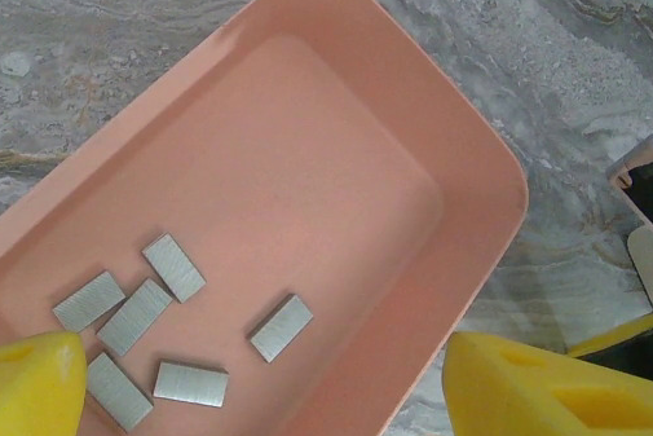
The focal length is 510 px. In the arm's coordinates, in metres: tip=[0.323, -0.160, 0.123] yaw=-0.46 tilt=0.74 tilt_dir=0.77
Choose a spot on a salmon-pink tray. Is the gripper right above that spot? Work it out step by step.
Salmon-pink tray: at (406, 92)
Spot straight below the gripper: (182, 329)
Offset right in the image ~ 0.087 m
Offset up in the image ~ 0.095 m
Image right, in the arm's axes = (cos(yaw), sin(yaw)) = (cos(-0.46), sin(-0.46)) = (0.896, -0.444)
Image up, in the arm's axes = (-sin(yaw), cos(yaw)) = (0.444, 0.896)
Move = offset right * image right + offset up * image up = 0.087 * (0.896, -0.444) + 0.095 * (0.444, 0.896) = (0.120, 0.046) m
New position = tip + move = (0.323, -0.160) + (0.120, 0.046) = (0.443, -0.114) m
Length of the move = sqrt(0.120**2 + 0.046**2) = 0.129 m
Lined up (within 0.02 m)? 0.129 >= 0.02, so no
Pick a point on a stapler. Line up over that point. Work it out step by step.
Stapler: at (640, 202)
Spot straight below the gripper: (182, 329)
Offset right in the image ~ 0.146 m
Offset up in the image ~ 0.043 m
Image right, in the arm's axes = (cos(yaw), sin(yaw)) = (cos(-0.46), sin(-0.46)) = (0.896, -0.444)
Image up, in the arm's axes = (-sin(yaw), cos(yaw)) = (0.444, 0.896)
Move = offset right * image right + offset up * image up = 0.146 * (0.896, -0.444) + 0.043 * (0.444, 0.896) = (0.150, -0.026) m
New position = tip + move = (0.323, -0.160) + (0.150, -0.026) = (0.473, -0.186) m
Length of the move = sqrt(0.150**2 + (-0.026)**2) = 0.152 m
Lined up before the move (within 0.02 m)? 0.152 >= 0.02, so no
